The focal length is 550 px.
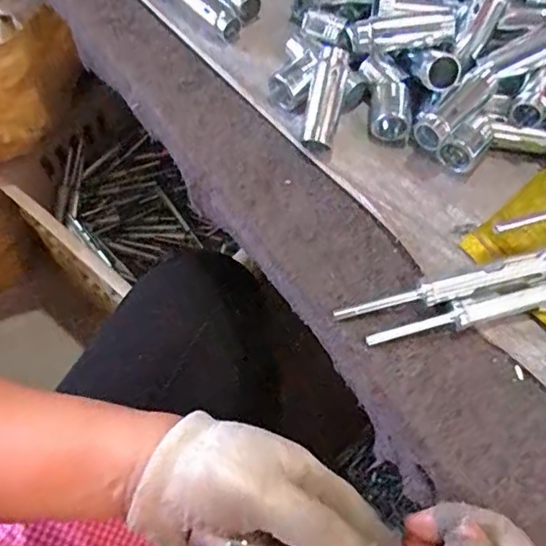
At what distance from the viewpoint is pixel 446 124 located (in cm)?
37.7

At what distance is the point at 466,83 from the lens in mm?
393

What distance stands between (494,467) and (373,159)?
224 millimetres

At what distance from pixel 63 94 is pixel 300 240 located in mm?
481

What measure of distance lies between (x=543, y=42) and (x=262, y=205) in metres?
0.23

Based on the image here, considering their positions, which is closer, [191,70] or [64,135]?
[191,70]

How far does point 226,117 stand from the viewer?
42.4 cm

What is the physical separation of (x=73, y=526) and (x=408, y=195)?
349 mm

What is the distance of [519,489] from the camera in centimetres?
30.8

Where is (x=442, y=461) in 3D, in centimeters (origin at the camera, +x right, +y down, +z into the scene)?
(9.8, 10.8, 31.7)

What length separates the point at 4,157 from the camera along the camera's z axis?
0.71 m

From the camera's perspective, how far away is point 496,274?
0.34 m

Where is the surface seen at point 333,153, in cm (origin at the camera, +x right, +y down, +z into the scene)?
(4.4, -8.8, 40.8)

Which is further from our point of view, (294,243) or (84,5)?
(84,5)

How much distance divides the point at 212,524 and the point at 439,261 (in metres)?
0.23

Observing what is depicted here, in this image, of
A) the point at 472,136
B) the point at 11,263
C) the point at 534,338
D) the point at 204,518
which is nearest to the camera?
the point at 204,518

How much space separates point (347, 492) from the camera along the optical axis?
269 millimetres

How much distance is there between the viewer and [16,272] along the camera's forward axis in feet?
3.18

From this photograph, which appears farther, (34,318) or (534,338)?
(34,318)

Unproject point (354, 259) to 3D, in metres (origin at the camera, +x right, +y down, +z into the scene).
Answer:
(0.055, -0.009, 0.374)

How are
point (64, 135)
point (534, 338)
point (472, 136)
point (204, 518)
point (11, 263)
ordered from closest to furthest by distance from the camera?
point (204, 518) → point (534, 338) → point (472, 136) → point (64, 135) → point (11, 263)

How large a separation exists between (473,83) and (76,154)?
0.61 meters

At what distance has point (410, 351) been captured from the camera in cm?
34.2
